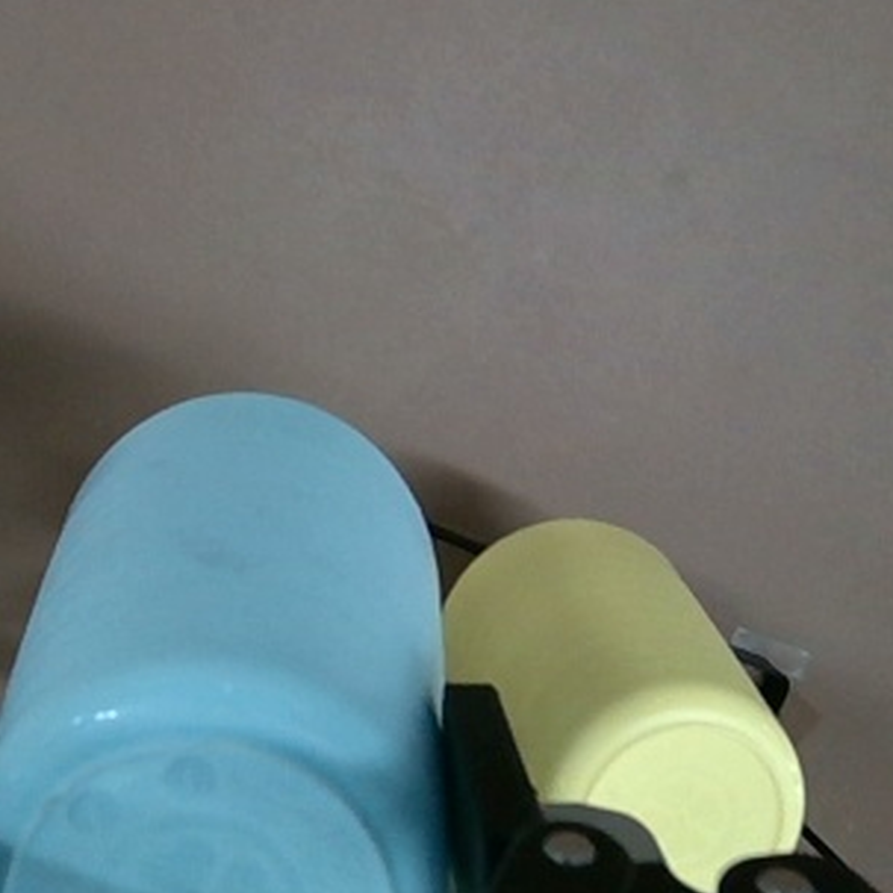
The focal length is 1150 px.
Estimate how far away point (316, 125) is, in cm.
37.9
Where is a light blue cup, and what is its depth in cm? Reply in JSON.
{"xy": [210, 800], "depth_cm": 12.0}
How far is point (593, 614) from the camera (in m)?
0.27
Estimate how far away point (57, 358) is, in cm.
37.9
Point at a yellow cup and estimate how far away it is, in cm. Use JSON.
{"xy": [638, 711], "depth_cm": 24.4}
